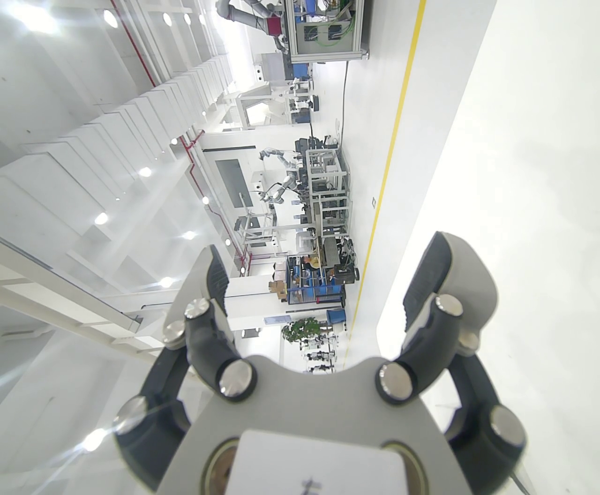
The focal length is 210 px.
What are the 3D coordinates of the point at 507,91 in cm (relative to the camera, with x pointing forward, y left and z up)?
(22.2, -20.2, 14.9)

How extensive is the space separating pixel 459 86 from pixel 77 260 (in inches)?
233.33

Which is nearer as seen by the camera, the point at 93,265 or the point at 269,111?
the point at 93,265

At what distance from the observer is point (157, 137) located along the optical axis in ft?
14.235

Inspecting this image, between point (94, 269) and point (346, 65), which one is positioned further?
point (94, 269)

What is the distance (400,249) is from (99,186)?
4.743 m

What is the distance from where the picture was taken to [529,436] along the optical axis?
0.743ft

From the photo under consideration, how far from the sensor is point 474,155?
0.897 ft

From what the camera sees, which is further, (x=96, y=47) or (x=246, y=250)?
(x=246, y=250)

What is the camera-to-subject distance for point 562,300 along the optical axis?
18.9 cm

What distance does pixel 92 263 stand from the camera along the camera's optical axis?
153.83 inches

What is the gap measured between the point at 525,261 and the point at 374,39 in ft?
9.821

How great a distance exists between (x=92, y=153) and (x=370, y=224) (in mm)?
4494

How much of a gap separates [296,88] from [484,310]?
7660mm

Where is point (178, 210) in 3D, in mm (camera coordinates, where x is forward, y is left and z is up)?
(5827, 3899, 598)

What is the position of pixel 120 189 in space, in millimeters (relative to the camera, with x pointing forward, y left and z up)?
(3780, 3573, 760)

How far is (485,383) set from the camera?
0.228 ft

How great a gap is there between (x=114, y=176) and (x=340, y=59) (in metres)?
4.164

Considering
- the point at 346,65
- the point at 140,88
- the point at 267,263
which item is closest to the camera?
the point at 346,65

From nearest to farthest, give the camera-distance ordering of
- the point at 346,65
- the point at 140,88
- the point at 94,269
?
the point at 346,65
the point at 94,269
the point at 140,88

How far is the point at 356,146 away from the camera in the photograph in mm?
3393

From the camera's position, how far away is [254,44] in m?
5.572

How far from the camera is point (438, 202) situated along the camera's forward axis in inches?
14.10
